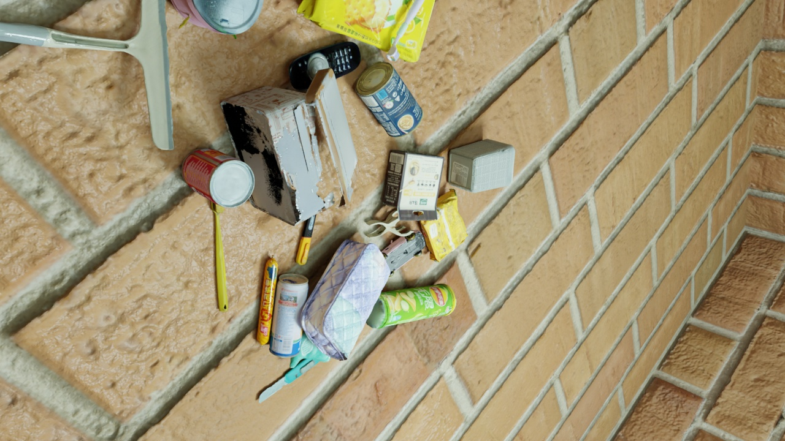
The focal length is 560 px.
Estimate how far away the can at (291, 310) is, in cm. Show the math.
Opposite edges: (294, 273), (282, 357)
Physical span across the line of sight ≈ 14.4 cm
Apparent span = √((294 - 282)² + (357 - 273)²) = 85 px
Depth = focal length × physical span / apparent span = 560 × 14.4 / 85 = 94.9 cm
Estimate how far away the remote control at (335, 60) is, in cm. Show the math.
Opposite edges: (289, 79), (360, 51)
Physical span across the line of sight ≈ 11.8 cm
Apparent span = √((360 - 289)² + (79 - 51)²) = 76 px
Depth = focal length × physical span / apparent span = 560 × 11.8 / 76 = 86.9 cm
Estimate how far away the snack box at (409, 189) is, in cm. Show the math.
Opposite edges: (415, 153), (407, 220)
Physical span across the line of sight ≈ 13.0 cm
Apparent span = √((415 - 407)² + (220 - 153)²) = 67 px
Depth = focal length × physical span / apparent span = 560 × 13.0 / 67 = 108.7 cm
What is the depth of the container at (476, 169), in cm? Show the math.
Opposite edges: (448, 165), (513, 165)
Physical span across the line of sight ≈ 13.7 cm
Apparent span = 513 - 448 = 65 px
Depth = focal length × physical span / apparent span = 560 × 13.7 / 65 = 118.0 cm
